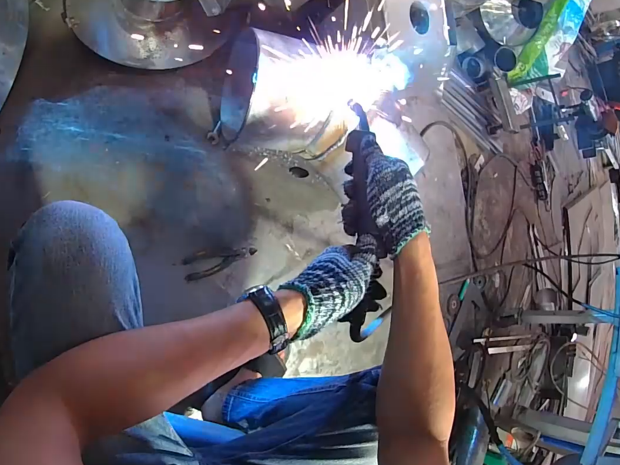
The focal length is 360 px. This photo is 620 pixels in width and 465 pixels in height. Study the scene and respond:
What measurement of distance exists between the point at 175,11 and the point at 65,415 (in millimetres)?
875

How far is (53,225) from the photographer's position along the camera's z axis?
25.1 cm

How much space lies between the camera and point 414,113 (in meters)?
1.16

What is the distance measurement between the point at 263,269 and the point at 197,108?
0.41 metres

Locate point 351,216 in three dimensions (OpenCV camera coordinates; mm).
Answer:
(53, -20, 459)

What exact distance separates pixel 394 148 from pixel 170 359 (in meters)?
0.49

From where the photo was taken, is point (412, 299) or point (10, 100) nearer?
point (412, 299)

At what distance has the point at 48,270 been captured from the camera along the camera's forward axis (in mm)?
238

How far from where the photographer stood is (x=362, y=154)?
1.479 feet

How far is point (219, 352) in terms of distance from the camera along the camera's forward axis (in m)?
0.29

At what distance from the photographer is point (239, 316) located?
31.2 cm

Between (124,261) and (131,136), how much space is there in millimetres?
500

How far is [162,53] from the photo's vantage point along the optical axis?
0.71 metres

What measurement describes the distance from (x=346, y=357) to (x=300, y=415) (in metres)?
0.49

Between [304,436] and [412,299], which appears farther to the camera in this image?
[304,436]

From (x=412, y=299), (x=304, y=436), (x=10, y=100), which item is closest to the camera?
(x=412, y=299)

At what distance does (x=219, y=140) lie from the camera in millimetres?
784

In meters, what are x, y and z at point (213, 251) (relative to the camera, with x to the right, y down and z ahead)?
(-0.214, 0.042, 0.777)

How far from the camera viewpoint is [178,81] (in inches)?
29.21

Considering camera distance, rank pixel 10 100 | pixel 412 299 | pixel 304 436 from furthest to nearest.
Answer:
pixel 10 100 > pixel 304 436 > pixel 412 299

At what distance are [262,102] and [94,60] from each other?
46.7 cm

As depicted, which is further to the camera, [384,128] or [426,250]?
[384,128]

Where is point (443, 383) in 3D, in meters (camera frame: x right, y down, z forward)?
(0.158, 0.169, 0.367)
